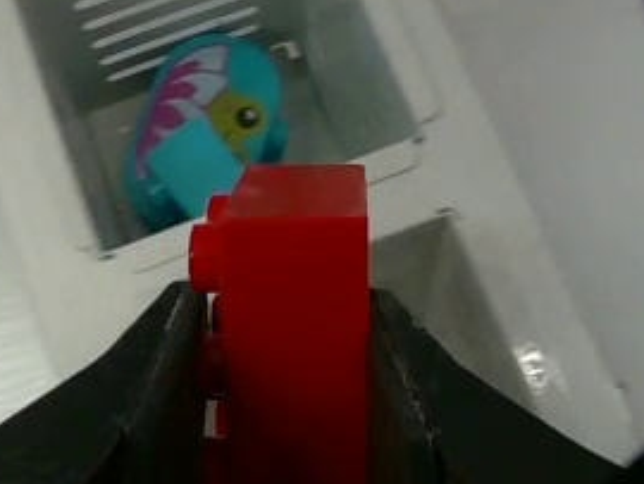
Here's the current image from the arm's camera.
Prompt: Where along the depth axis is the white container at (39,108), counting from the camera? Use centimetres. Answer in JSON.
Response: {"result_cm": 20.1}

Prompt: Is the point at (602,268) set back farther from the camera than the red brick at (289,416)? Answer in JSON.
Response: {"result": true}

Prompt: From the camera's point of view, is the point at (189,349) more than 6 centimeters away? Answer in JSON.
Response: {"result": true}

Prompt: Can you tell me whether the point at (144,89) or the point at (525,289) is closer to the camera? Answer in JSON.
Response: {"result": "point at (525,289)"}

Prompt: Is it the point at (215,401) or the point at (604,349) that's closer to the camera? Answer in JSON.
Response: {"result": "point at (215,401)"}

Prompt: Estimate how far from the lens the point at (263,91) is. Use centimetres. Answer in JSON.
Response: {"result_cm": 28.1}

